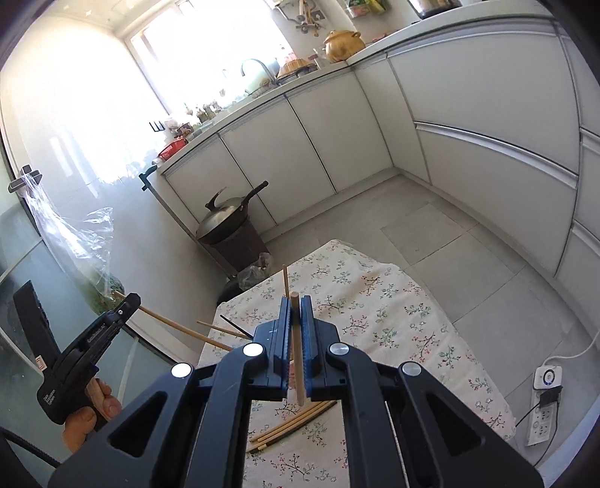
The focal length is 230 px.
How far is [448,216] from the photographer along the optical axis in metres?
0.865

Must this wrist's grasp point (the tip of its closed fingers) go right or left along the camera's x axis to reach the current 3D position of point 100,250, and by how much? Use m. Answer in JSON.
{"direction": "left", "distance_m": 0.402}

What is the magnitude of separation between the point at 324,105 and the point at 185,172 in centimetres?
83.5

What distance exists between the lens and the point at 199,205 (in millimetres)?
1242

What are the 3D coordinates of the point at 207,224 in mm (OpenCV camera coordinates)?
(-417, -111, 1033)

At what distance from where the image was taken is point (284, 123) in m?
1.075

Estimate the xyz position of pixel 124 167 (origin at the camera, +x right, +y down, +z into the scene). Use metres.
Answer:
(-0.794, -0.375, 0.804)

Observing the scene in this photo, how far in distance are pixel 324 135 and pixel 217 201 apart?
2.275 ft

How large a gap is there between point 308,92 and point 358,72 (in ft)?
0.963

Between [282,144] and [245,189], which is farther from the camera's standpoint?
[245,189]

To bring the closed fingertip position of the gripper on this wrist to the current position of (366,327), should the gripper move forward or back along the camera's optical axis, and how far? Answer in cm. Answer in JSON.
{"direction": "forward", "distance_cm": 29.5}

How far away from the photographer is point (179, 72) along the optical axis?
4.194 feet

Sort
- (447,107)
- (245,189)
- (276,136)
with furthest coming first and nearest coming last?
(245,189) → (276,136) → (447,107)

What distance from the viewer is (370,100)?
101.1cm

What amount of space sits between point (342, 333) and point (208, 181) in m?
1.087

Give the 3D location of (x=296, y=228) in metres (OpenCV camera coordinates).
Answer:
(0.003, -0.125, 1.431)

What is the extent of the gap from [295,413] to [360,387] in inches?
15.34

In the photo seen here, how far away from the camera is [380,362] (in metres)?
0.354

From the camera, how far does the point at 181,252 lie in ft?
3.365

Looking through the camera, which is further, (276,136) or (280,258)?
(280,258)

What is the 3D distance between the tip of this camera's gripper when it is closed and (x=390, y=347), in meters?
0.324

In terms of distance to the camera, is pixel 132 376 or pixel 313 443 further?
pixel 132 376

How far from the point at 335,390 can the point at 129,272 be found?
836 millimetres

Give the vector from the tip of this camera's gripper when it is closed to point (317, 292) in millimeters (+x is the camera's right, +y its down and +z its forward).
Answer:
(50, 71, 427)

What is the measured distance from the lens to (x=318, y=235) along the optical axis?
4.132 feet

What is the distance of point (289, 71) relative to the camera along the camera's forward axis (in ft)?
3.472

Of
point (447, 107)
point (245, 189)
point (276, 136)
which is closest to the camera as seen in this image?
point (447, 107)
